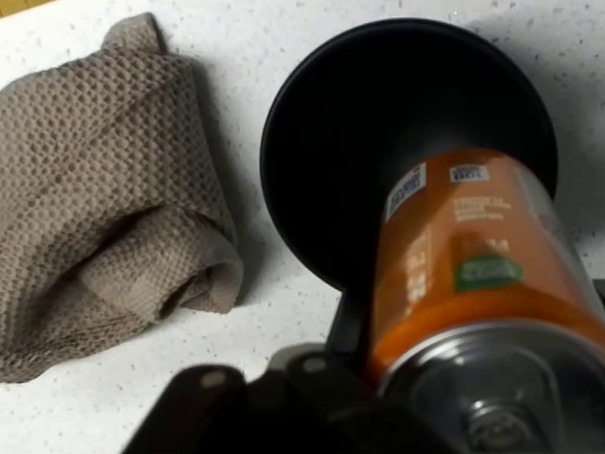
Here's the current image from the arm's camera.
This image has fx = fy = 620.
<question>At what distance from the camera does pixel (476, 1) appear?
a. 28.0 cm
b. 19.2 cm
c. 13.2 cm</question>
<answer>a.</answer>
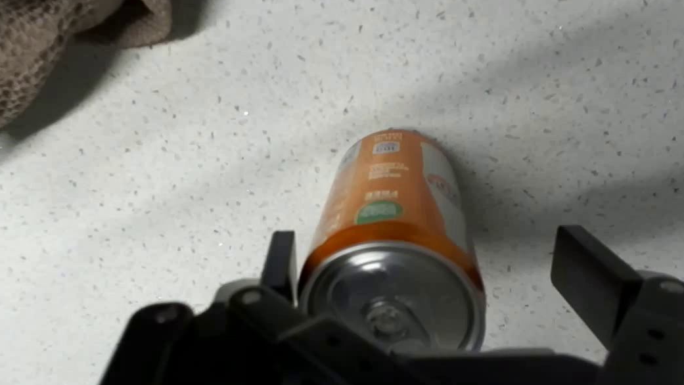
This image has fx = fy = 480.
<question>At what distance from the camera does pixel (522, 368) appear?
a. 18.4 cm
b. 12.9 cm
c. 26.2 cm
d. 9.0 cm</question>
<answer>d.</answer>
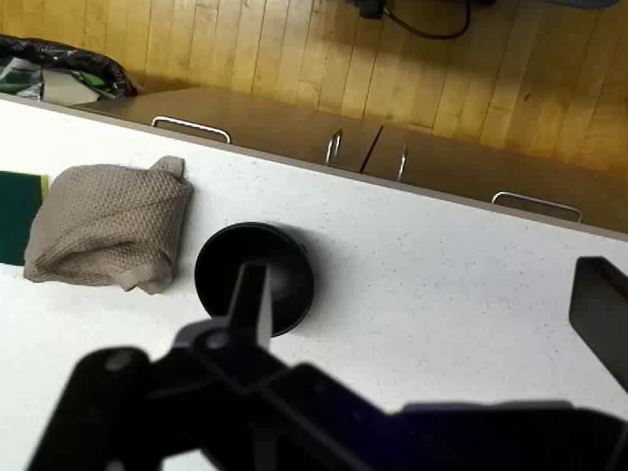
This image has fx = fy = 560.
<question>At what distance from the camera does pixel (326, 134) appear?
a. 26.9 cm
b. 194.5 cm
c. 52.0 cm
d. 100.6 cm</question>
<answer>d.</answer>
